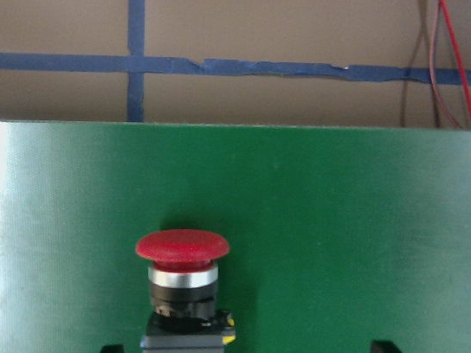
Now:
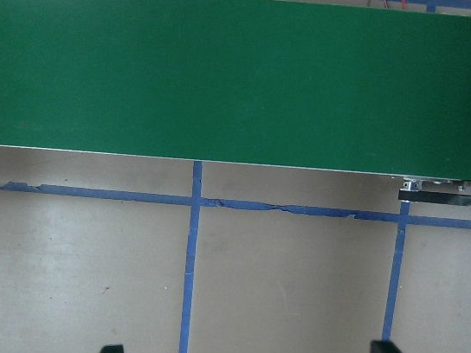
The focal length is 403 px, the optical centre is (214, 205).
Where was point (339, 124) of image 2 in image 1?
hidden
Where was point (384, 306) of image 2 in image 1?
out of view
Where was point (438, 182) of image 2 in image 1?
out of view
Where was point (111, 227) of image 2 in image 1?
out of view
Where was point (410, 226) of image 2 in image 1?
out of view
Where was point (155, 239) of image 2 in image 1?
out of view
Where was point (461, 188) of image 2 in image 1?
out of view
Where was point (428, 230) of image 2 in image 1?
out of view
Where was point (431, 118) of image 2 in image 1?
out of view
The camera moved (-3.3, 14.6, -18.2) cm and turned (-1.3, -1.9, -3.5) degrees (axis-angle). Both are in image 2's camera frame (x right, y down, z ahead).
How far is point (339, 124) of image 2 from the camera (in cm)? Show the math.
Same point in image 1: hidden, so can't triangulate
Depth by eye ≈ 37.8 cm
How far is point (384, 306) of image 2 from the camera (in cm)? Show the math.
Same point in image 1: out of view, so can't triangulate
Depth by eye ≈ 47.4 cm
